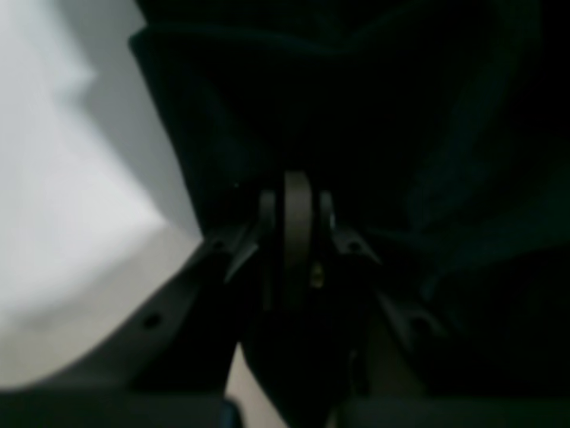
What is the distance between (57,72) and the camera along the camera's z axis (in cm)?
9.9

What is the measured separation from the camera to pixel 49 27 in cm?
9.7

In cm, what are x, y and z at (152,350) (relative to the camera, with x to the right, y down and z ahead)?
(-2.3, 2.3, 5.5)

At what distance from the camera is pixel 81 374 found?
0.051m

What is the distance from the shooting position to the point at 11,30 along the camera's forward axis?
0.095 metres

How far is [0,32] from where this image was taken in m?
0.095

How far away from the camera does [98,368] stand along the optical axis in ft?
0.170

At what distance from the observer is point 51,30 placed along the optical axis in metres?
0.097

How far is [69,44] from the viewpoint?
99 millimetres

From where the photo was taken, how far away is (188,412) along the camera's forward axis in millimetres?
39
